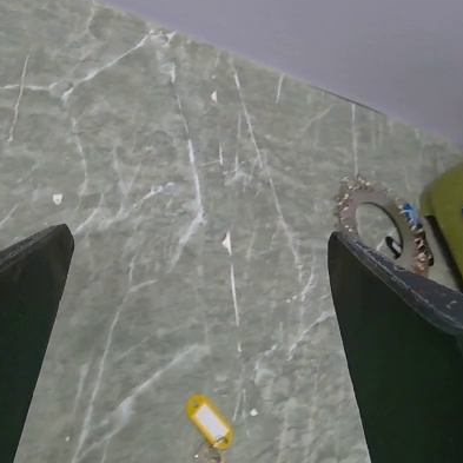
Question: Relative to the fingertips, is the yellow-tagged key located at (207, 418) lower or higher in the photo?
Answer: lower

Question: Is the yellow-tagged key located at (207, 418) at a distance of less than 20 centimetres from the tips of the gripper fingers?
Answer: no

